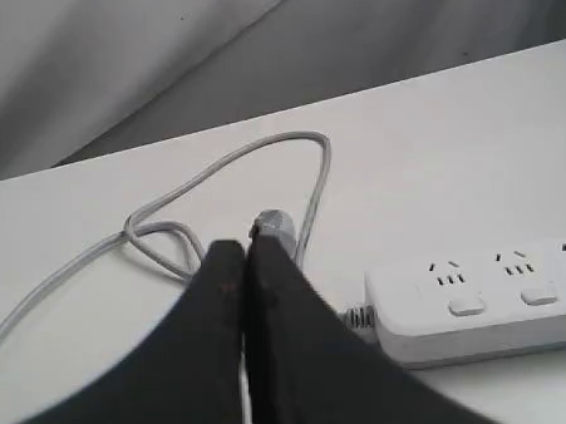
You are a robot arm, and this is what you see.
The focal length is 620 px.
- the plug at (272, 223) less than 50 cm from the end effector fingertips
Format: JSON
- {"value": true}
